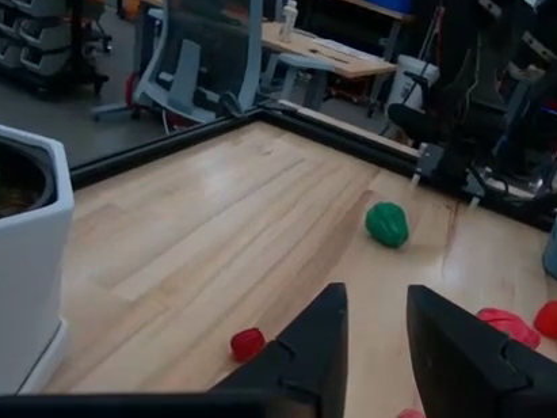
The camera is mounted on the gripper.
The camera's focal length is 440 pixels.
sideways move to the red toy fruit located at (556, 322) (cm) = 22 right
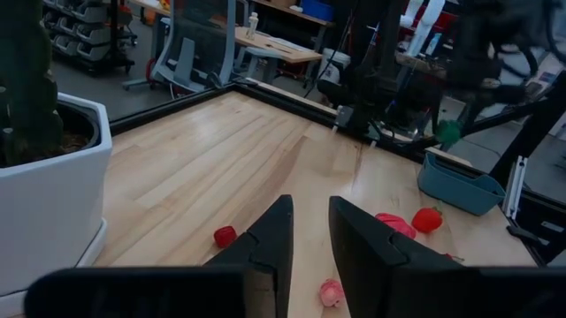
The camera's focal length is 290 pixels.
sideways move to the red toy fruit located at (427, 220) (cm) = 22 right
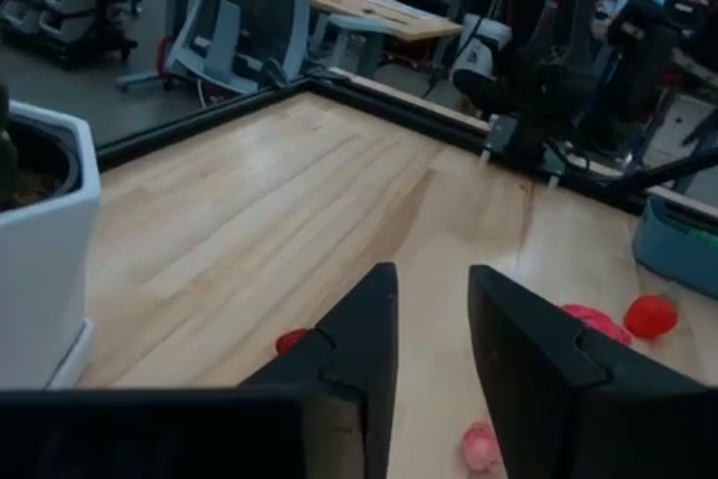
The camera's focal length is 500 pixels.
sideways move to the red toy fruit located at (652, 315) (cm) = 23 right
